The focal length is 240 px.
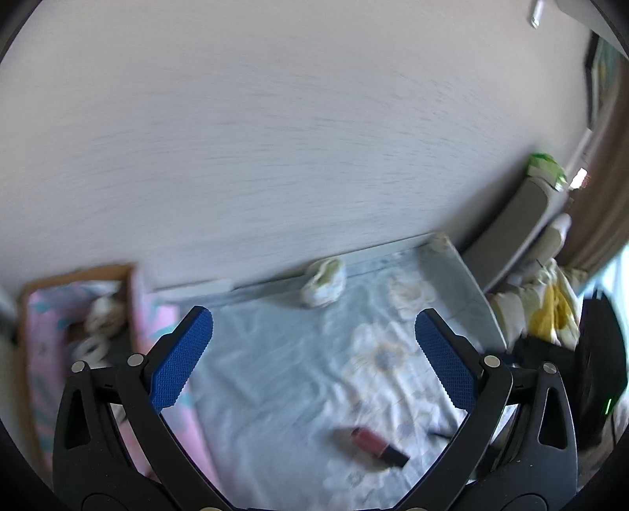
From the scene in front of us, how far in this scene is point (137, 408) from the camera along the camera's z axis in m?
0.045

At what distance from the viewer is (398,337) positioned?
38.9 cm

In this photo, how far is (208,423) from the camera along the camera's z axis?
23.3 cm

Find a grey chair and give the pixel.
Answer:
[523,219]

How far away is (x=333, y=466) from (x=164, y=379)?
295 millimetres

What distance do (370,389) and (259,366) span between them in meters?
0.167

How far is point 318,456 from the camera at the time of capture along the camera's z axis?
23.7cm

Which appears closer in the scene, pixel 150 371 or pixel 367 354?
pixel 150 371

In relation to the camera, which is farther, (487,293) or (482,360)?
(487,293)

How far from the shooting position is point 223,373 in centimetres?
28.3

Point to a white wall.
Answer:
[275,137]

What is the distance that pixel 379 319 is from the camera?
0.402 metres

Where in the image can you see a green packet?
(547, 166)

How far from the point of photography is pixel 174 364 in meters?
0.072

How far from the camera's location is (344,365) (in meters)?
0.335

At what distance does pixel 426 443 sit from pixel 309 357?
244 millimetres

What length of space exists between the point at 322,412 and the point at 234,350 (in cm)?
15.0

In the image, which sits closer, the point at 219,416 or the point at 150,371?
the point at 150,371

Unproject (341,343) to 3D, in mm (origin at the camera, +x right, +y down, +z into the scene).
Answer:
(43, 130, 355)

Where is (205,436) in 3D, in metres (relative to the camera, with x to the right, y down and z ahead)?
(-0.136, 0.223, 0.220)
